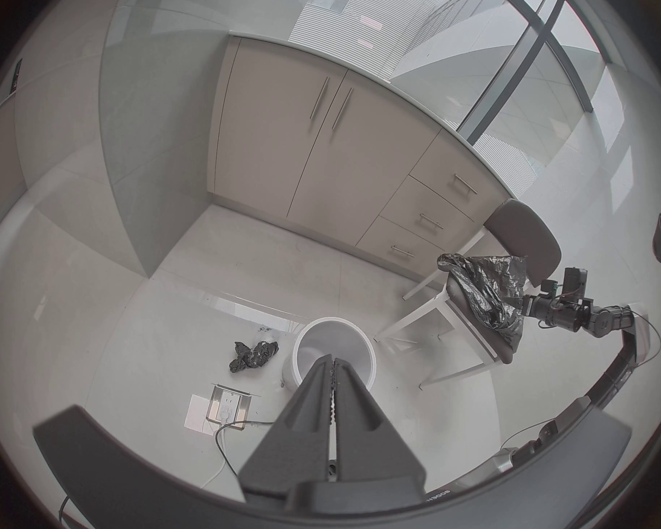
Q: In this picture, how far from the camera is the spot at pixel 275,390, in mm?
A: About 527 mm
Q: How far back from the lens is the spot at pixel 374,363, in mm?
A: About 466 mm
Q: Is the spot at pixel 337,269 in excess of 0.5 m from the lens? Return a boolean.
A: True
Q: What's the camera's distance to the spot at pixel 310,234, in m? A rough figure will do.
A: About 1.01 m
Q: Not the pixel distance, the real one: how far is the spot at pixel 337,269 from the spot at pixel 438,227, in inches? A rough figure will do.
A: About 22 in
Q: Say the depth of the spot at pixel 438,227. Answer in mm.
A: About 826 mm
